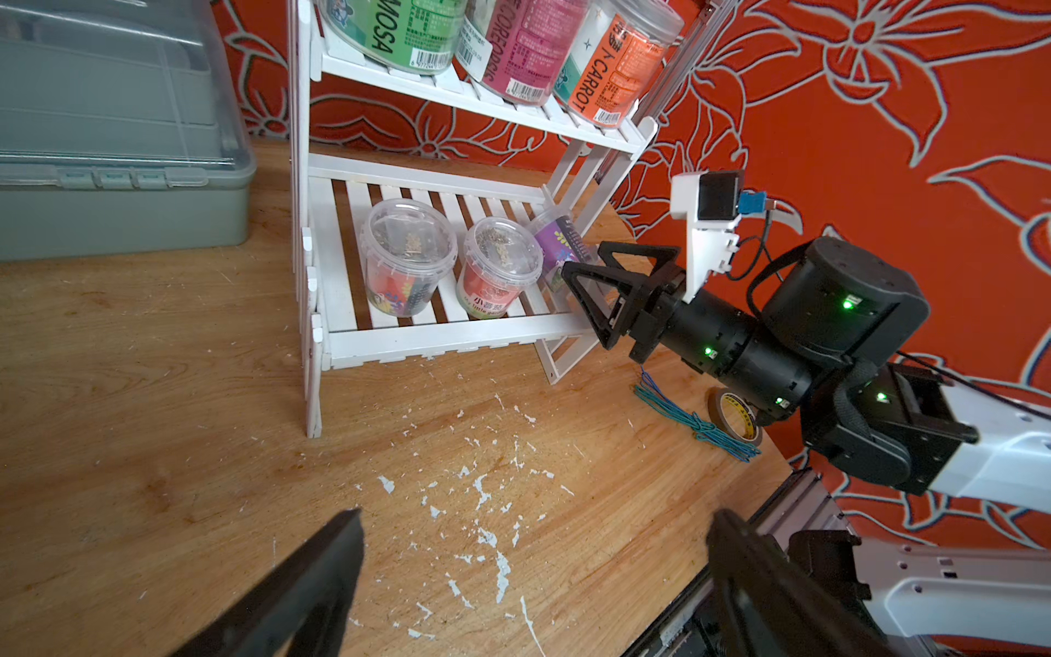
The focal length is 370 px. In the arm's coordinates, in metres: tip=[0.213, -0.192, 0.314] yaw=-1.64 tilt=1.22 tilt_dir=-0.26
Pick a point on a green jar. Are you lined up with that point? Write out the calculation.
Green jar: pixel (406, 33)
Where the gripper would land if it went straight down: (367, 611)
Error right in the picture ≈ -0.083 m (measured in the arm's xy plane; from this camera angle, the point appears right of the landing spot)
Error up in the picture ≈ 0.235 m
Picture right, in the arm's axes = (cos(yaw), sin(yaw)) = (cos(-1.64), sin(-1.64)) = (-0.069, -0.998)
Picture up, in the arm's axes = (-sin(yaw), cos(yaw)) = (0.998, -0.069)
Move = error right × picture right + error up × picture up = -0.083 × (-0.069, -0.998) + 0.235 × (0.998, -0.069) = (0.240, 0.067) m
Target = tip + move = (0.213, -0.192) + (0.240, 0.067) = (0.453, -0.125) m
Length of the move = √(0.240² + 0.067²) = 0.249 m
Lined up (within 0.02 m)? 0.249 ≥ 0.02, so no
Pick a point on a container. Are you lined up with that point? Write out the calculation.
Container: pixel (501, 249)
Where the gripper would land if it went straight down: (367, 611)
Error right in the picture ≈ 0.024 m
Error up in the picture ≈ 0.224 m
Picture right, in the arm's axes = (cos(yaw), sin(yaw)) = (cos(-1.64), sin(-1.64)) = (-0.069, -0.998)
Picture up, in the arm's axes = (-sin(yaw), cos(yaw)) = (0.998, -0.069)
Move = error right × picture right + error up × picture up = 0.024 × (-0.069, -0.998) + 0.224 × (0.998, -0.069) = (0.222, -0.039) m
Target = tip + move = (0.213, -0.192) + (0.222, -0.039) = (0.435, -0.231) m
Length of the move = √(0.222² + (-0.039)²) = 0.225 m
Lined up (within 0.02 m)? 0.225 ≥ 0.02, so no
